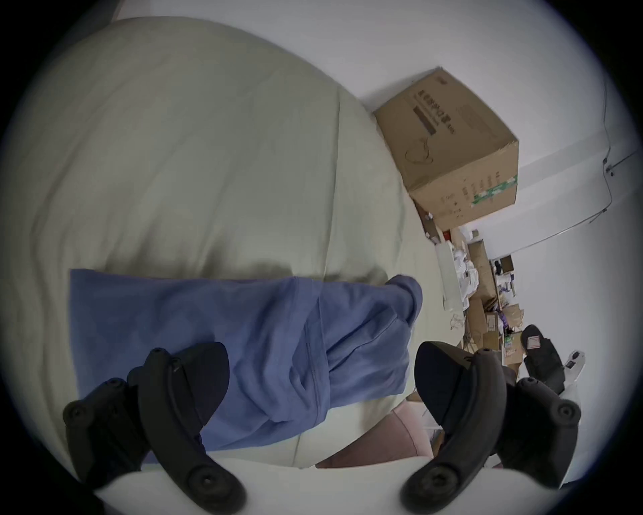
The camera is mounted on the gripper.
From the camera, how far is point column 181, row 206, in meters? ~0.141 m
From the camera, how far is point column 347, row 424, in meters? ~0.188 m
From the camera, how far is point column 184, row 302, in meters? ~0.104 m
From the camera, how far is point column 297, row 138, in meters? ~0.282 m
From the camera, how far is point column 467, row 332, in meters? ~1.051 m
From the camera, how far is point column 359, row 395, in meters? ~0.188 m
